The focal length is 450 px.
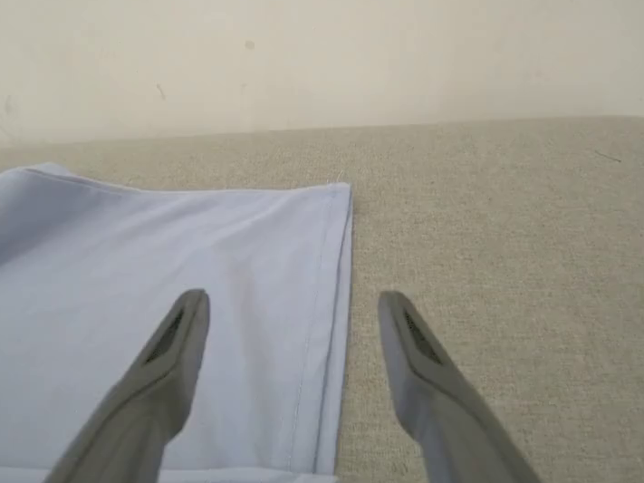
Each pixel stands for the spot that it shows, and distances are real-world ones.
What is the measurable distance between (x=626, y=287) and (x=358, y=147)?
0.226 meters

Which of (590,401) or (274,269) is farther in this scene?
(274,269)

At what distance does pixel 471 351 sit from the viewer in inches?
9.09

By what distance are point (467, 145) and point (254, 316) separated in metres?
0.255

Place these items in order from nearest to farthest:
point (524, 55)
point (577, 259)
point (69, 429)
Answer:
point (69, 429) < point (577, 259) < point (524, 55)

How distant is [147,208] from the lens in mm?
338

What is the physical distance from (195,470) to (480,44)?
48.9cm

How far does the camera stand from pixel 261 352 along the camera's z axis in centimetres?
23.4

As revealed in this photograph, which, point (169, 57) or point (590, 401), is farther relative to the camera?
point (169, 57)

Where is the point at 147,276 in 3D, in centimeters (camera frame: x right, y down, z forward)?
(-11.2, 2.3, 27.9)

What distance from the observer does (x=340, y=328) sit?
0.797 ft

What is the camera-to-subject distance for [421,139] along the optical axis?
1.342ft

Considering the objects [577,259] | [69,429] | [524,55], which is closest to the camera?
[69,429]

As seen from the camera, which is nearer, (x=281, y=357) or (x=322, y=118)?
(x=281, y=357)

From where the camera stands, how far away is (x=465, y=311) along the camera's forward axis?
24.9 centimetres

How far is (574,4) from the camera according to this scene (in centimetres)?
45.4

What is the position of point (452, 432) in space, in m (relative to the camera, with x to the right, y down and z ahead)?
(0.021, 0.030, 0.072)

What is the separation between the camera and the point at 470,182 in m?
0.345

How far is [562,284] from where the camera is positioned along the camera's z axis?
0.262 m

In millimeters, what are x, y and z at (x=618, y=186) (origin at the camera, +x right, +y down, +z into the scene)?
(217, -40, 336)

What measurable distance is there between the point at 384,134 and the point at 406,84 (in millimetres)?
146

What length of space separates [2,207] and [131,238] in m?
0.090

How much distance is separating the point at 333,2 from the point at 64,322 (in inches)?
15.84
